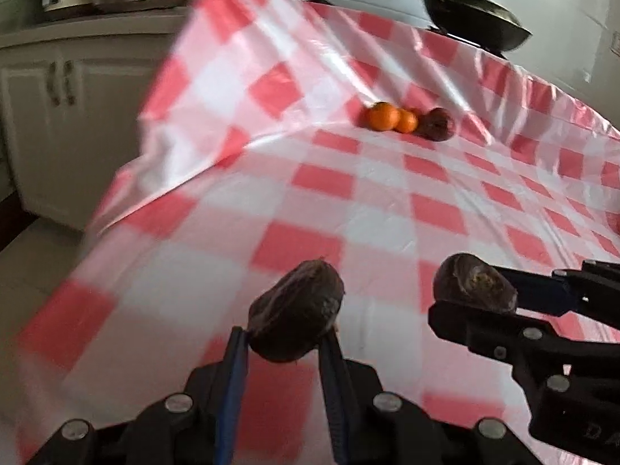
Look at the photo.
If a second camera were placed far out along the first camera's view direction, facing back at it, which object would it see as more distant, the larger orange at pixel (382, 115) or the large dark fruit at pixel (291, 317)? The large dark fruit
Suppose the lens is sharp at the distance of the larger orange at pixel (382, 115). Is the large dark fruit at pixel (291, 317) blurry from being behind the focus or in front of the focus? In front of the focus
